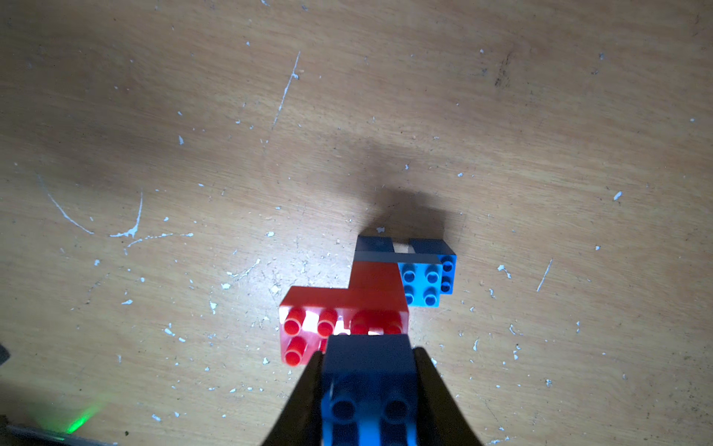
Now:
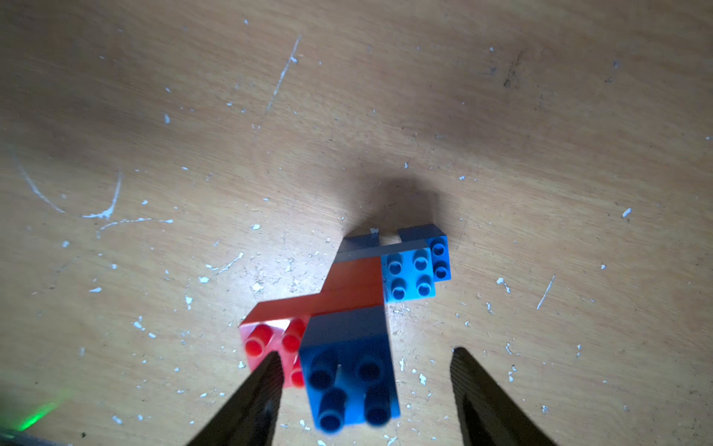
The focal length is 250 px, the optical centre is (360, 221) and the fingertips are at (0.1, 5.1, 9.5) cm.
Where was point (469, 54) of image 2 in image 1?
[461, 58]
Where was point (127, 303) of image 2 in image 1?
[157, 312]
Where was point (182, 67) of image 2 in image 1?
[191, 91]
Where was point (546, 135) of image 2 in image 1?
[537, 128]
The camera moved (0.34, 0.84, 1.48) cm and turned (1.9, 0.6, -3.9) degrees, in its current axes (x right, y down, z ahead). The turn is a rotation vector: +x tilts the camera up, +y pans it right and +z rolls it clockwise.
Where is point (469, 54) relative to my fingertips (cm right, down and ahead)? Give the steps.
In image 1: (461, 58)
Lens distortion: small
Corrected for the turn = (461, 58) rotated by (-1.9, -0.6, 3.9) degrees = (466, 77)
Shift in y = 77 - 54 = 23 px
Pixels from centre = 77 - 221 = -144 px
Depth = (focal length * move down - pixels from centre * move ahead) / shift = (250 * 0.84 - (-144) * 1.48) / 23 = (210 - (-213.12)) / 23 = 423.12 / 23 = 18.4 cm
Right of the camera ~ 8.0 cm
Down from the camera ~ -11.4 cm
From the fingertips = (right, down, depth) - fingertips = (8.0, -11.4, 18.4) - (0.1, 5.1, 9.5) = (7.9, -16.5, 8.9) cm
Between the fingers? no
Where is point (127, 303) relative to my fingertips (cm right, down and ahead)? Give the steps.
In image 1: (157, 312)
Lens distortion: small
Corrected for the turn = (157, 312) rotated by (-1.9, -0.6, 3.9) degrees = (144, 308)
Shift in x = 144 - 127 = 17 px
Pixels from centre = 144 - 360 = -216 px
Depth = (focal length * move right - pixels from centre * move ahead) / shift = (250 * 0.34 - (-216) * 1.48) / 17 = (85 - (-319.68)) / 17 = 404.68 / 17 = 23.8 cm
Right of the camera ~ -22.3 cm
Down from the camera ~ 7.3 cm
From the fingertips = (right, down, depth) - fingertips = (-22.3, 7.3, 23.8) - (0.1, 5.1, 9.5) = (-22.4, 2.2, 14.3) cm
Between the fingers? no
